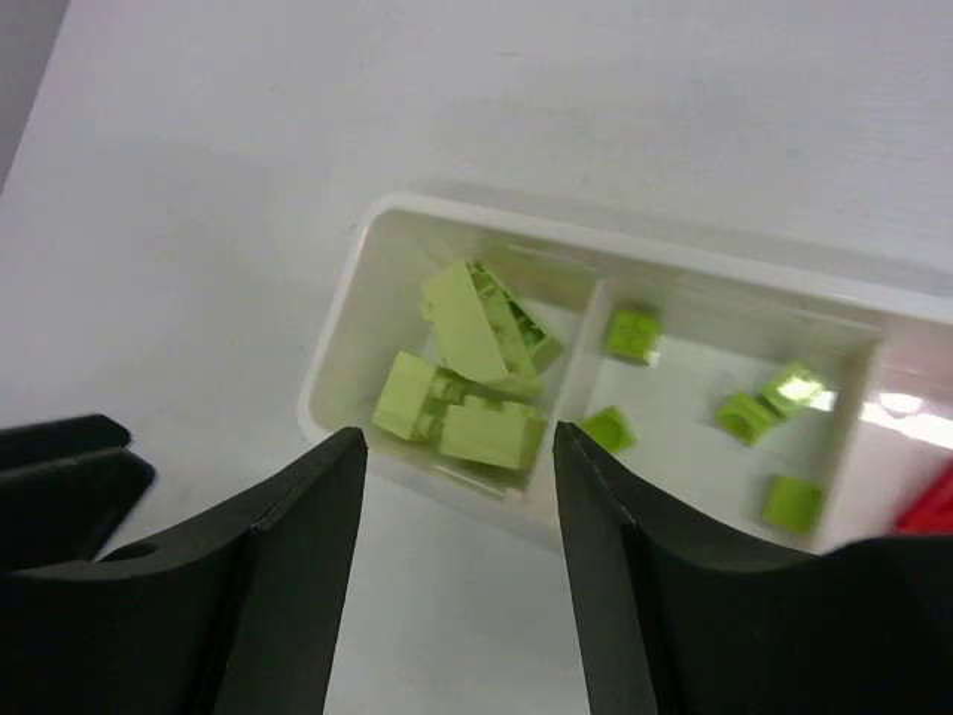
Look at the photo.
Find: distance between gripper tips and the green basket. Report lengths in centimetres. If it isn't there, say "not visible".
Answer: not visible
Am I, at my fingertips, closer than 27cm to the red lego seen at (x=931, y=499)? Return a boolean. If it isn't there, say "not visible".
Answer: True
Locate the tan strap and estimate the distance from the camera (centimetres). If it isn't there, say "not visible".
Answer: not visible
